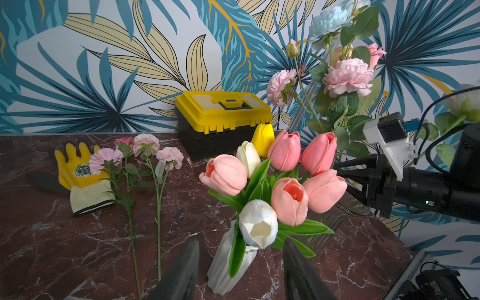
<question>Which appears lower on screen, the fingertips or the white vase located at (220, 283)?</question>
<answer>The white vase located at (220, 283)</answer>
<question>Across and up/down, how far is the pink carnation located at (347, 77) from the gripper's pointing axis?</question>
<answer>Right by 17.5 cm; up by 6.3 cm</answer>
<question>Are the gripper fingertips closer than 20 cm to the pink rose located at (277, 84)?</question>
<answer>No</answer>
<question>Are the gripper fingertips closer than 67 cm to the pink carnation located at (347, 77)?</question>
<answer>Yes</answer>
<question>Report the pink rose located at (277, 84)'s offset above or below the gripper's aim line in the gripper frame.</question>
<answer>Up by 4.3 cm</answer>
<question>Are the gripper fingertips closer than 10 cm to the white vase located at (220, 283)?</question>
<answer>No</answer>
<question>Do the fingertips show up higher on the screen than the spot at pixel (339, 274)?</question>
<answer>Yes</answer>
